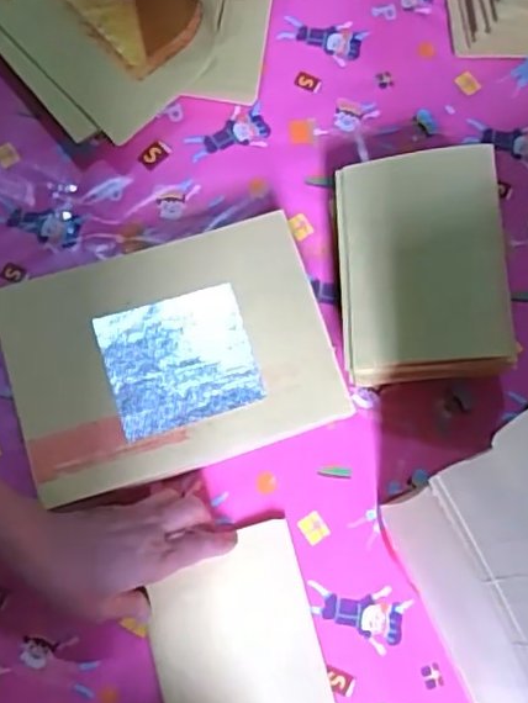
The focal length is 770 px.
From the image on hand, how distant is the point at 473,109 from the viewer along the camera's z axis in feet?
2.30

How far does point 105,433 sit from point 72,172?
244 mm

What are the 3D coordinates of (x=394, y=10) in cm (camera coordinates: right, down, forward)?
(11.9, -31.6, 71.6)

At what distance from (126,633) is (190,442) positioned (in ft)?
0.49

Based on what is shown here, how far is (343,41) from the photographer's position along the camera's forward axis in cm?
70.1

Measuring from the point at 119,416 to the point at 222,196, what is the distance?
22.1 cm

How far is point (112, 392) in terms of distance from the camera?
53.9cm

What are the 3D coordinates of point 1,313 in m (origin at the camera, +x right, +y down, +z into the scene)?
(-0.189, -0.027, 0.547)

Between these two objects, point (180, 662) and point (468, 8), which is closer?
point (180, 662)

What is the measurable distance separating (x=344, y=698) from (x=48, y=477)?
0.27 meters

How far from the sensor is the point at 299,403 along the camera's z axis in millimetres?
559

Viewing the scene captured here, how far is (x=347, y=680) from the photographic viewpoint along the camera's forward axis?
57.5cm

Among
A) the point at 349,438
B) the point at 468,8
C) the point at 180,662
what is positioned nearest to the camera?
the point at 180,662

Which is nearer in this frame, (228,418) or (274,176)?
(228,418)

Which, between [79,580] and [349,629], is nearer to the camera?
[79,580]

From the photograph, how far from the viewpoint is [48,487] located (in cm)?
52.6

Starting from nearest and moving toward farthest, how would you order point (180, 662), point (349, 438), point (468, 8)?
point (180, 662) < point (349, 438) < point (468, 8)

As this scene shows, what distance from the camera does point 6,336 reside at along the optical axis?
0.54 metres

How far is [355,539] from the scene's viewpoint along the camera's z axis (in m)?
0.60

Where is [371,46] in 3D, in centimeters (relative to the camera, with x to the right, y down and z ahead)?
(9.8, -27.9, 70.6)

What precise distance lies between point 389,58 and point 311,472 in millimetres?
380

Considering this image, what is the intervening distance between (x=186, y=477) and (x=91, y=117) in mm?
304

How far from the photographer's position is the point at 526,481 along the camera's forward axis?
1.116 feet
